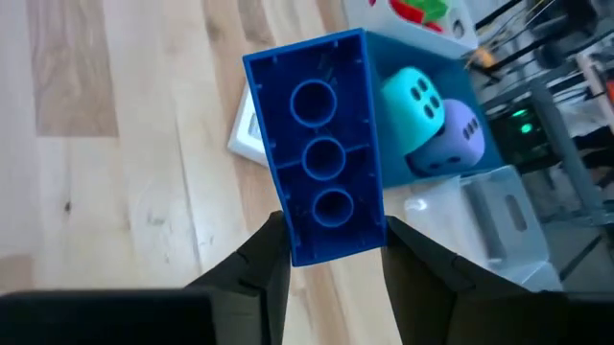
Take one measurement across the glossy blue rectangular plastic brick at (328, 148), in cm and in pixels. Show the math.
Real size ≈ 6.2 cm
Opposite edges: (302, 42), (354, 252)
Apparent size = √((354 − 302)² + (252 − 42)²) = 216 px
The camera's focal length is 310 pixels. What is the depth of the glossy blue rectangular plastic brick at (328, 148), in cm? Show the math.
Distance from the camera = focal length × real size / apparent size = 310 × 6.2 / 216 = 8.9 cm
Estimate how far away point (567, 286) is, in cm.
282.7
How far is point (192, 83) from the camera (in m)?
0.281
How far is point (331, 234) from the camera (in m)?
0.098
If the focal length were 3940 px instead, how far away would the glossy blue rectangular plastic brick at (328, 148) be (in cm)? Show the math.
Distance from the camera = focal length × real size / apparent size = 3940 × 6.2 / 216 = 113.1 cm
